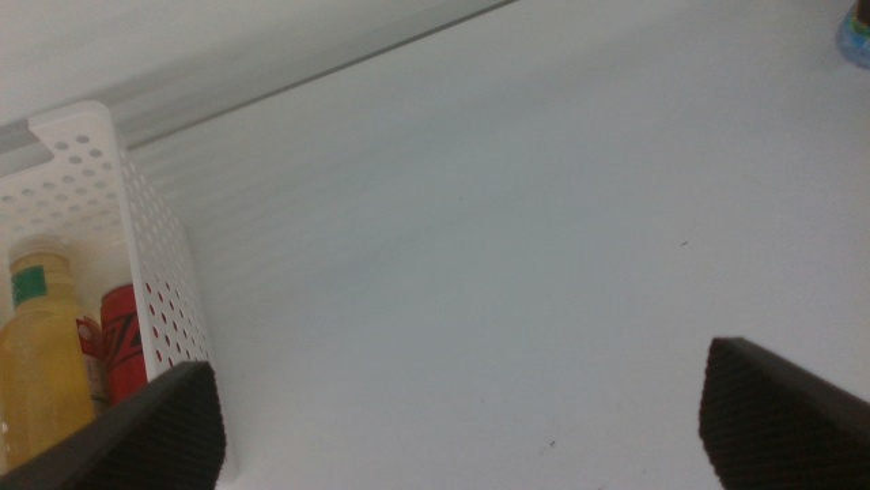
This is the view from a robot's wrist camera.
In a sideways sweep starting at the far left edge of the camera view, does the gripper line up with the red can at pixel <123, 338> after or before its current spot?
Before

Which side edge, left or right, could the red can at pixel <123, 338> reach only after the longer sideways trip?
Right

